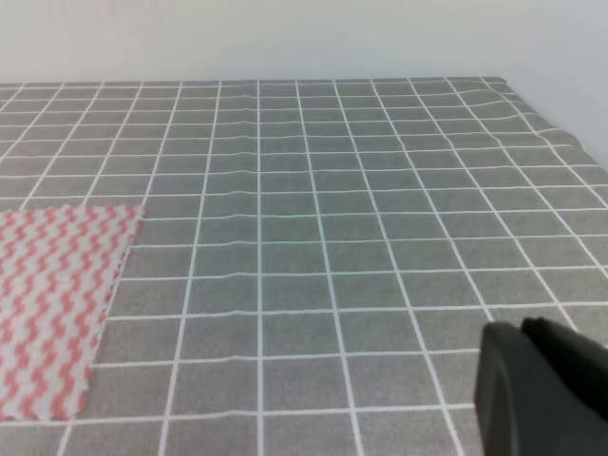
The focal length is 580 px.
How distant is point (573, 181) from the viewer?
462 mm

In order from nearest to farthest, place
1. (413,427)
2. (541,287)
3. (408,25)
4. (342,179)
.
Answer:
(413,427) → (541,287) → (342,179) → (408,25)

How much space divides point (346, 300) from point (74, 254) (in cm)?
17.7

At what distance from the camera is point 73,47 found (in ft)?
2.032

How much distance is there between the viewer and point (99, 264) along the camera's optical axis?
1.200ft

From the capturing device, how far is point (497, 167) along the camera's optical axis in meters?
0.483

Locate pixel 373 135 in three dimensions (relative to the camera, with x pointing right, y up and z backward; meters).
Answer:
(0.075, 0.101, -0.537)

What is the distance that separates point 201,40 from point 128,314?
15.22 inches

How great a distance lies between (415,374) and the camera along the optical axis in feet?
0.958

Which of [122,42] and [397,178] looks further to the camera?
[122,42]

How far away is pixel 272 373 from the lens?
0.957 feet

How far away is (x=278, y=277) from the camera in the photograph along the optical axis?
14.04 inches

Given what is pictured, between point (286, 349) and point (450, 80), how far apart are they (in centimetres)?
47.0

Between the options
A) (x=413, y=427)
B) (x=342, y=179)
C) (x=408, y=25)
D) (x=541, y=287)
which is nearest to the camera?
(x=413, y=427)

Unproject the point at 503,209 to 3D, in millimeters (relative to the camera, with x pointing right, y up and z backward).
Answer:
(154, 26, -428)

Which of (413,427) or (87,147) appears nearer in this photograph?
(413,427)

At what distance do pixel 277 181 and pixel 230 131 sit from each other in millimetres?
107

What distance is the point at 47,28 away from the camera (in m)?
0.608

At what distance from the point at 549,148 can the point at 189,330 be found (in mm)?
365

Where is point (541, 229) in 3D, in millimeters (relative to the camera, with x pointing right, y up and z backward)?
(172, 11, -404)

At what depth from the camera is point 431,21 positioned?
2.008 ft

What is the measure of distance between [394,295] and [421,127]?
259 mm

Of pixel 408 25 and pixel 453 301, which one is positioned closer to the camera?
pixel 453 301
